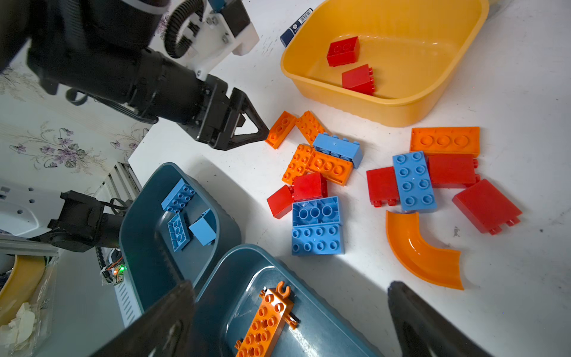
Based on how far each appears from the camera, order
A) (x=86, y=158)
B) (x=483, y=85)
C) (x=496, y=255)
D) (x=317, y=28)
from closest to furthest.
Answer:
(x=496, y=255)
(x=483, y=85)
(x=317, y=28)
(x=86, y=158)

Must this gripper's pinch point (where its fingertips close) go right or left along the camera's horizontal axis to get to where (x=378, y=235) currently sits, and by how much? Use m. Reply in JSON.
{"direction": "right", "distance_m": 0.106}

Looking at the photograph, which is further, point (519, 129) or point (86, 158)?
point (86, 158)

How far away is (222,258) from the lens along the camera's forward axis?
0.798ft

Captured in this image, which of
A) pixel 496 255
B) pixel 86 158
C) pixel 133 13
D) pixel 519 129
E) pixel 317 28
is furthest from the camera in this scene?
pixel 86 158

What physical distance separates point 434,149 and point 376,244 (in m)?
0.124

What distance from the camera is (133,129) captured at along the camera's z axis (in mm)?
650

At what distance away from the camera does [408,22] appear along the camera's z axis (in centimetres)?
29.0

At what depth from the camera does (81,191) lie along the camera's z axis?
62.2cm

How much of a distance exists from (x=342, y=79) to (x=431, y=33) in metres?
0.131

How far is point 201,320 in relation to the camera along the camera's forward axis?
0.812 ft

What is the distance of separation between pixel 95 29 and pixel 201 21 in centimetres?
10.0

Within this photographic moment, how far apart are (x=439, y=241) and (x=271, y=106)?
338mm

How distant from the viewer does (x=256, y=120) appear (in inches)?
10.15

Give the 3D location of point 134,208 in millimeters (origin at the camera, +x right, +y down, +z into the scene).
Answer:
(-300, 59, 388)

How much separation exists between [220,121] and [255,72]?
307 millimetres

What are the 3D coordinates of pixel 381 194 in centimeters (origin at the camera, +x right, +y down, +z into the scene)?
(10.9, 2.0, 23.7)

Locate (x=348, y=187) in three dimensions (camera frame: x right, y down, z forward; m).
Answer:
(0.081, 0.015, 0.273)

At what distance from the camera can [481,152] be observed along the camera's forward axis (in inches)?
8.66

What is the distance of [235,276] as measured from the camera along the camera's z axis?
26.4cm

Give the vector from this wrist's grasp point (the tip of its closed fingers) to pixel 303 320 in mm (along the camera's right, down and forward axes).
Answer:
(18, 109, 143)

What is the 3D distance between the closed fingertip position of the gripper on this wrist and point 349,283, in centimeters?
16.8

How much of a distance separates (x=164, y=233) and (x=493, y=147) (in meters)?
0.532

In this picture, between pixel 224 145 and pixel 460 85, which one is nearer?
pixel 224 145

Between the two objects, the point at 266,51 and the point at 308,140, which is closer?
the point at 308,140

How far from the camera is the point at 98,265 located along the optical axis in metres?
0.481

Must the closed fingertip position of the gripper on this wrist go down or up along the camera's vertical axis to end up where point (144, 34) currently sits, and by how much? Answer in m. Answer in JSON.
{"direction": "up", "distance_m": 0.152}
